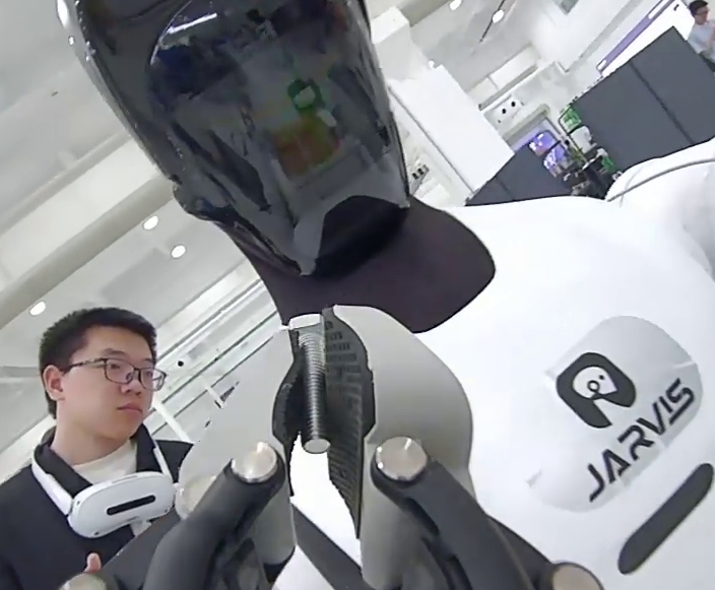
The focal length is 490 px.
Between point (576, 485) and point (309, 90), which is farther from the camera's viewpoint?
point (309, 90)

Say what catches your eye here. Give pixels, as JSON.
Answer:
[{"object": "threaded metal bolt", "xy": [313, 392]}]

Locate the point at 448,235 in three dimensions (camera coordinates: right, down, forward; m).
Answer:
(0.055, -0.037, 0.319)

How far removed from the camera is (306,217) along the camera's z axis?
30.6cm

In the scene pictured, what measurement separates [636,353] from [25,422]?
688.4 cm

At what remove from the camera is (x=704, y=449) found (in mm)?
216

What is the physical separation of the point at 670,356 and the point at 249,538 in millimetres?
223

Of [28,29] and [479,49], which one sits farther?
[479,49]

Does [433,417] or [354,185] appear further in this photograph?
[354,185]

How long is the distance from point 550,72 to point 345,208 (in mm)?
6995

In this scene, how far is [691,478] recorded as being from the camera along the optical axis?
0.715 ft

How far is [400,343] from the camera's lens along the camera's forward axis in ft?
0.36

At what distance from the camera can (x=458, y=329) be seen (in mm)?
262

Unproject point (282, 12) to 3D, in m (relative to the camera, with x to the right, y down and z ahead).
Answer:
(-0.039, -0.138, 0.251)

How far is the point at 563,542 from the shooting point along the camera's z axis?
0.656 ft

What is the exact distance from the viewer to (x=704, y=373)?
0.733ft

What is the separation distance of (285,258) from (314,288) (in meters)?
0.03

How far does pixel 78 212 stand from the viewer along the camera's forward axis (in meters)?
4.52
